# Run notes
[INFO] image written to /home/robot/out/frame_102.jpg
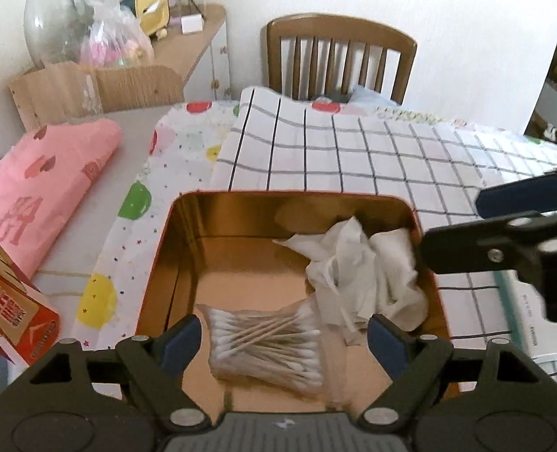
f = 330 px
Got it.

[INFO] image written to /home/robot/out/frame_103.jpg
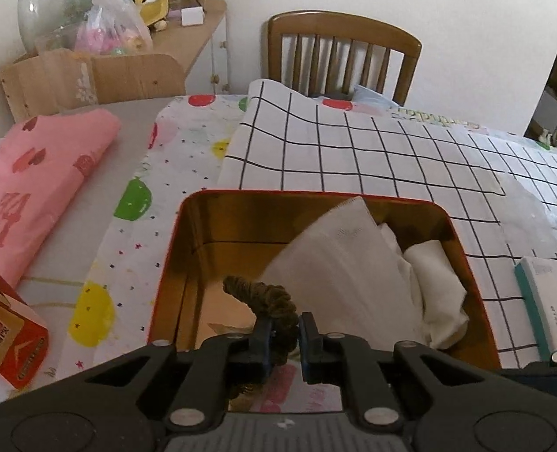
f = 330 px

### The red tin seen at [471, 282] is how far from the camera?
Around 178 mm

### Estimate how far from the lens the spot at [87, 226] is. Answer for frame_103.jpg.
Around 274 mm

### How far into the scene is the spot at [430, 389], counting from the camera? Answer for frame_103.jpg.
Around 61 mm

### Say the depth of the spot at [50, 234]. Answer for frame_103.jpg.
Around 266 mm

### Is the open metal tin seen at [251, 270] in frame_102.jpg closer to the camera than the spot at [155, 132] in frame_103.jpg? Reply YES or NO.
YES

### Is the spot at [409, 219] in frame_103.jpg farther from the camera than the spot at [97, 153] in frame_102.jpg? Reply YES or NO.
NO

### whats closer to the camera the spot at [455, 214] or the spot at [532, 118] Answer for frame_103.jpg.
The spot at [455, 214]

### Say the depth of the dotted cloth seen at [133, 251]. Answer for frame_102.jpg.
Around 289 mm

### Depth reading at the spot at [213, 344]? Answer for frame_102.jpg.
Around 198 mm

